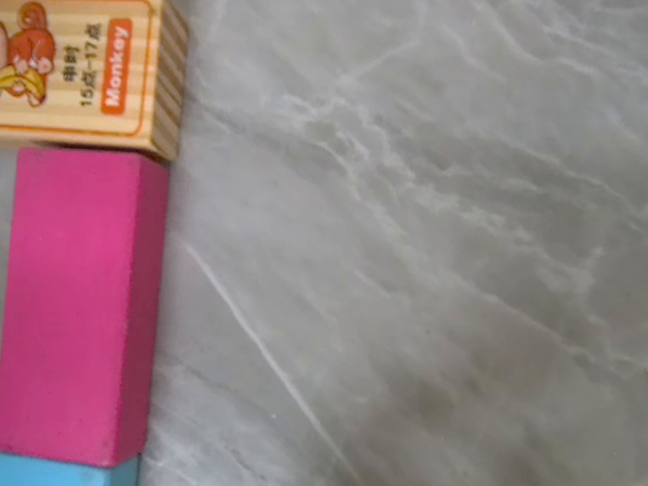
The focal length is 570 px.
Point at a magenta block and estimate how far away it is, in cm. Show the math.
Position in the image: (88, 197)
Edge pixels: (5, 300), (156, 313)
Apparent size = √((156 - 5)² + (313 - 300)²) = 152 px
Physical size ≈ 3.2 cm
Distance from the camera = focal length · physical size / apparent size = 570 · 3.2 / 152 = 12.0 cm
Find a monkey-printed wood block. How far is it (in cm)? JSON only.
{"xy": [20, 66], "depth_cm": 12.2}
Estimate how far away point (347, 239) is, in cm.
12.5
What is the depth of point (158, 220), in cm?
12.7
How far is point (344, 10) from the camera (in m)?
0.125
